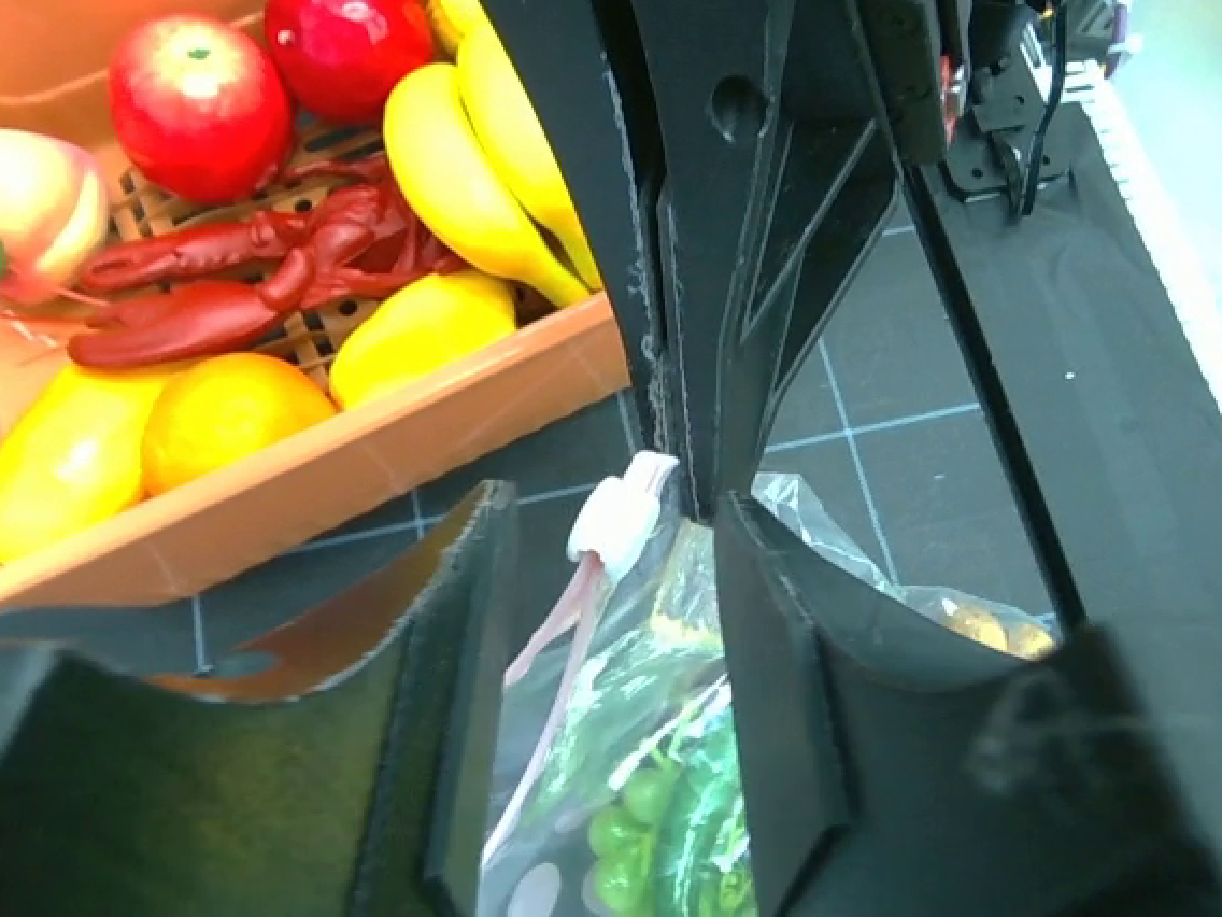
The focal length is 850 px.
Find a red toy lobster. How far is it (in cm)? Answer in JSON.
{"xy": [360, 244], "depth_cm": 37.0}
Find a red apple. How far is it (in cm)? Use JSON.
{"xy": [196, 93], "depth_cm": 36.5}
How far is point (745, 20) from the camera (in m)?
0.107
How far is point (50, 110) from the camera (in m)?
0.402
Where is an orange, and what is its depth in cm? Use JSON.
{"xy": [231, 405], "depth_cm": 31.9}
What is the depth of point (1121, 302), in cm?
44.6
